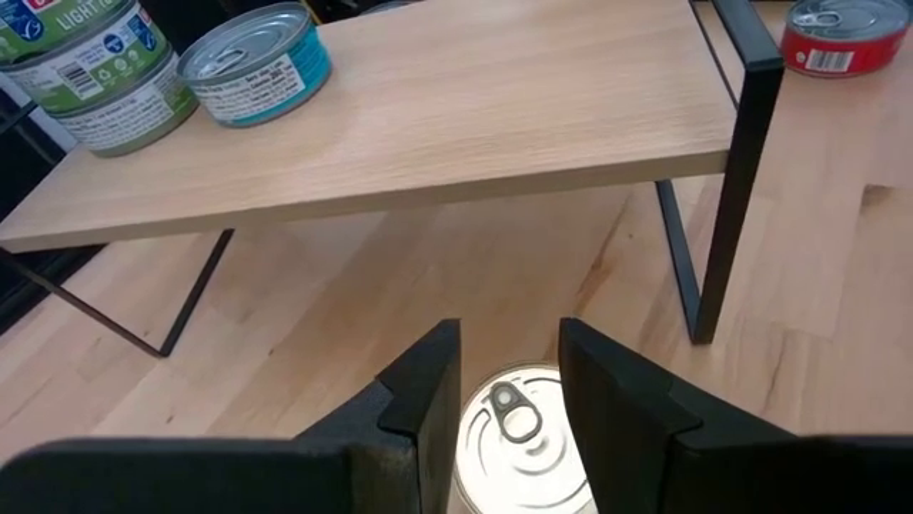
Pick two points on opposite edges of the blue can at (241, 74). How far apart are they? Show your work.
Real span ≈ 7.4 cm
Opposite edges: (197, 97), (317, 37)
Span in pixels = √((317 − 197)² + (97 − 37)²) = 134 px
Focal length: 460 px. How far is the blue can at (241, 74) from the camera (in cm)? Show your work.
Depth = focal length × real span / span in pixels = 460 × 7.4 / 134 = 25.4 cm
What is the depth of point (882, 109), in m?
0.349
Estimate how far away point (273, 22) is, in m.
0.274
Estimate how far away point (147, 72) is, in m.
0.269
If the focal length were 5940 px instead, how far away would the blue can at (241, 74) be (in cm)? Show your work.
Depth = focal length × real span / span in pixels = 5940 × 7.4 / 134 = 328.0 cm
